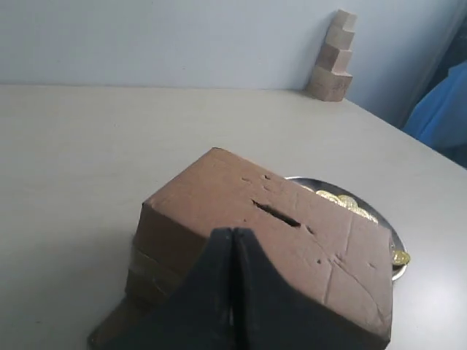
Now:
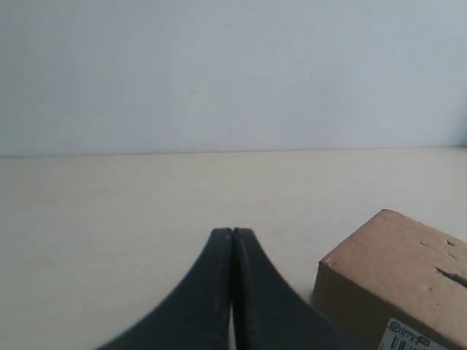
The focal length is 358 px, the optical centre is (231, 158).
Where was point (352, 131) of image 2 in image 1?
[198, 70]
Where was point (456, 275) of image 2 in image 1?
[267, 206]
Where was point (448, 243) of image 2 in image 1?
[265, 177]
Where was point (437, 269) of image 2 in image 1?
[253, 202]
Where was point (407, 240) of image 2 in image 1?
[231, 177]
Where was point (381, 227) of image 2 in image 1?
[209, 165]
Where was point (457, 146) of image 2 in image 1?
[288, 91]
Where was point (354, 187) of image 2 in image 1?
[197, 126]
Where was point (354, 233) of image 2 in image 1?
[182, 172]
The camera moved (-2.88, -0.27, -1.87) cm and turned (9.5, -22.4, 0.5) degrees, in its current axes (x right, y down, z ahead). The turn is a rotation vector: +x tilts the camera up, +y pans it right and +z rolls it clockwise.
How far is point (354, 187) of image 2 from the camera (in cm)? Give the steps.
In image 1: (197, 126)
Lens distortion: small
With the camera's turn undone = (197, 126) rotated by (-9.5, 22.4, -0.5) degrees = (341, 186)
Shift in x = 341 - 354 = -13 px
Pixels from centre = 341 - 231 = 110 px
Depth = (focal length * move right - pixels from centre * move ahead) / shift = (358 * (-2.88) - 110 * (-1.87)) / (-13) = (-1031.04 - (-205.7)) / (-13) = -825.34 / (-13) = 63.5 cm
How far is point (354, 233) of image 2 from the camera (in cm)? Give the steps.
In image 1: (182, 172)
Lens distortion: small
With the camera's turn undone = (182, 172) rotated by (-9.5, 22.4, -0.5) degrees = (326, 234)
Shift in x = 326 - 354 = -28 px
Pixels from centre = 326 - 231 = 95 px
Depth = (focal length * move right - pixels from centre * move ahead) / shift = (358 * (-2.88) - 95 * (-1.87)) / (-28) = (-1031.04 - (-177.65)) / (-28) = -853.39 / (-28) = 30.5 cm
